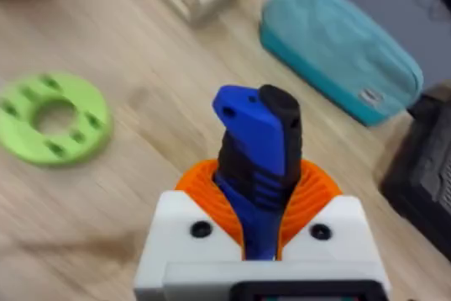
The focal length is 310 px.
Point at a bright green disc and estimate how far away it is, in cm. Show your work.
Location: (62, 149)
Edges: (42, 75), (58, 164)
Apparent size = √((58 - 42)² + (164 - 75)²) = 90 px
Physical size ≈ 8.4 cm
Distance from the camera = focal length · physical size / apparent size = 310 · 8.4 / 90 = 28.9 cm
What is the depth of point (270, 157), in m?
0.162
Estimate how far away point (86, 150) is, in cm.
27.5
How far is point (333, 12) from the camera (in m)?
0.359
